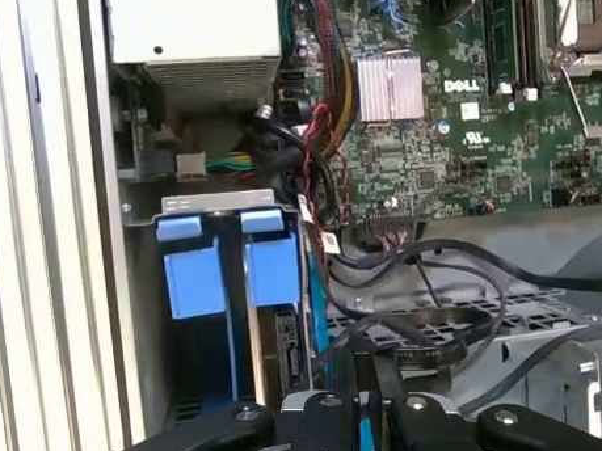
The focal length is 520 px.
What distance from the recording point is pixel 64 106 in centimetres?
33.7

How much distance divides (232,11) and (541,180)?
0.28 meters

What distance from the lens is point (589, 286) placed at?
0.31 metres

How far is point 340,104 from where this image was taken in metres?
0.28

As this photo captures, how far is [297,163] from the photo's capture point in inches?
11.59

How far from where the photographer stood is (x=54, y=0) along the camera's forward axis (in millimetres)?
333

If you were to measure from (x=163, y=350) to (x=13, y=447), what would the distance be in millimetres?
151

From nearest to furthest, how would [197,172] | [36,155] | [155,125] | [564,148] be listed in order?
[155,125] → [197,172] → [36,155] → [564,148]

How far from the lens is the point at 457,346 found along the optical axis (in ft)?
0.95

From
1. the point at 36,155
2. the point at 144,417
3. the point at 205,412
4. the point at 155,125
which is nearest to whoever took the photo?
the point at 144,417

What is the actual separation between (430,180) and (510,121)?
7.5cm

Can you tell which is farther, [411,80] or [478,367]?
[411,80]

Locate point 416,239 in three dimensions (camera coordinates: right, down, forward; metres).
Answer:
(0.082, 0.010, 0.369)

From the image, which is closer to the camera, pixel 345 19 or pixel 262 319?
pixel 262 319

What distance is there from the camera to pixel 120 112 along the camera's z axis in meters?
0.21

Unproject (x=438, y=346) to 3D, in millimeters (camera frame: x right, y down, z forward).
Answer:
(77, 68, 289)

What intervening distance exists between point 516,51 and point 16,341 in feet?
1.24

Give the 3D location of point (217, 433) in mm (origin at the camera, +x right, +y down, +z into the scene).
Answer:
(-15, 38, 95)

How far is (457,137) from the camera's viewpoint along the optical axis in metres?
0.36

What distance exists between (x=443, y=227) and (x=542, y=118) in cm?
10.8

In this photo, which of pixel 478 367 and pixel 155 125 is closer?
pixel 155 125

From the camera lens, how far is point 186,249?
21.3cm

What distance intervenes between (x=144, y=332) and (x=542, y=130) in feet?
1.00
